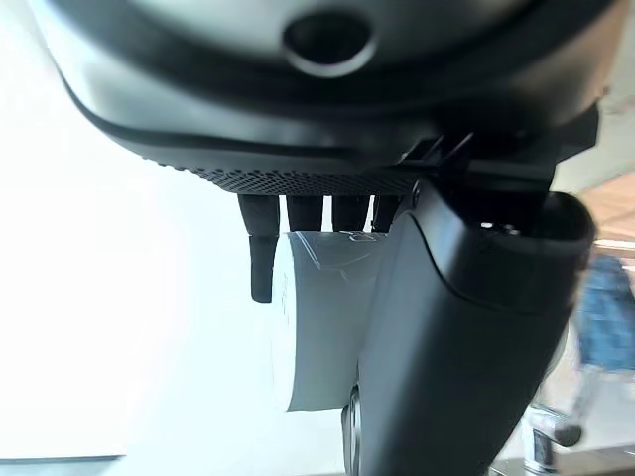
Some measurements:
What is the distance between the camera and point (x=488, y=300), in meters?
0.06 m

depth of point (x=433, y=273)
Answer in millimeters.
62 mm

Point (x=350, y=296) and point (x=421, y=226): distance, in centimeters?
4 cm

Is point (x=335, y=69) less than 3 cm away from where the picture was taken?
Nope

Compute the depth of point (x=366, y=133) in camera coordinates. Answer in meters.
0.05 m

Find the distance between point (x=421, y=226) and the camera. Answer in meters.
0.07 m

